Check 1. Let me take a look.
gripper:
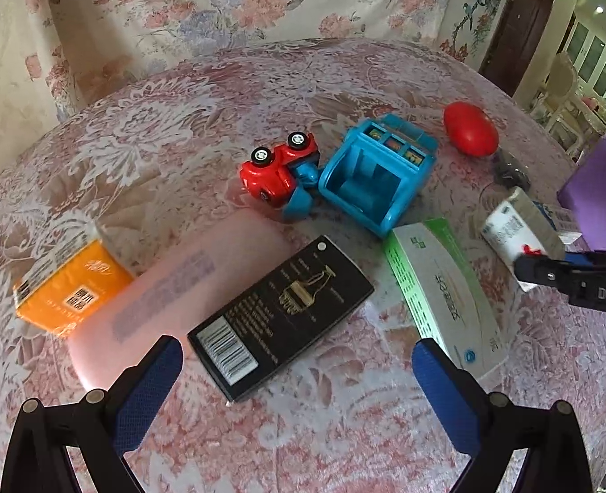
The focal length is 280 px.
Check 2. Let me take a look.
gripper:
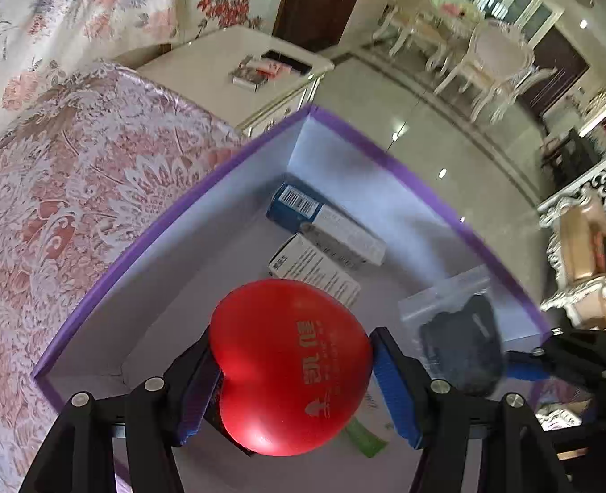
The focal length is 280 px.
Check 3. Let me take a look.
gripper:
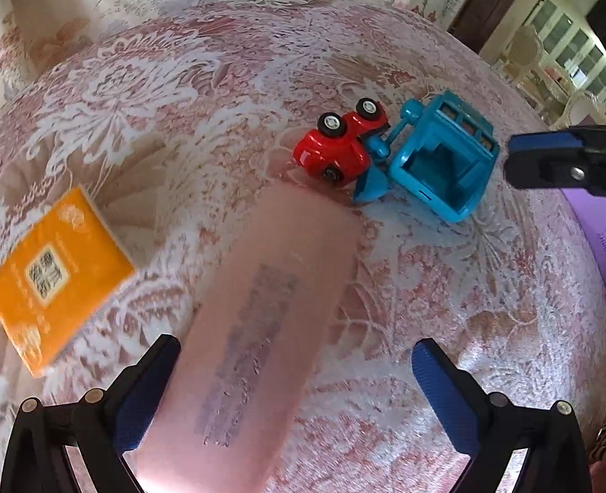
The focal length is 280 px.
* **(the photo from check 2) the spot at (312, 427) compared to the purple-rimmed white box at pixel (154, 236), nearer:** The spot at (312, 427)
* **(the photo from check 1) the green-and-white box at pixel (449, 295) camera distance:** 5.6 inches
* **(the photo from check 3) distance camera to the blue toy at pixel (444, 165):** 6.0 inches
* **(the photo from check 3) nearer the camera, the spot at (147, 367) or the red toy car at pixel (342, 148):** The spot at (147, 367)
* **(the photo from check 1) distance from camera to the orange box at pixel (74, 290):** 4.4 inches
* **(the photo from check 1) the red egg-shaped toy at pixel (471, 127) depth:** 8.2 inches
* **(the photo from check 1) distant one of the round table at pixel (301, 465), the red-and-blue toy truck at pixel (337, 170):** The red-and-blue toy truck
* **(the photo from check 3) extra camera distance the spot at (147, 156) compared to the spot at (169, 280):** 0.8 inches
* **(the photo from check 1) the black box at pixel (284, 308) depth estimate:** 4.6 inches
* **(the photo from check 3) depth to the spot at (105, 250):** 3.5 inches
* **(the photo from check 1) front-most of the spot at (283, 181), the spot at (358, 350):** The spot at (358, 350)
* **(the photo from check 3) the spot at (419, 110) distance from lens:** 5.7 inches
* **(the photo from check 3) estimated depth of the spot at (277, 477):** 3.5 inches
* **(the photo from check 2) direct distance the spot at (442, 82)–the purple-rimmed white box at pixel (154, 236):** 105.5 inches
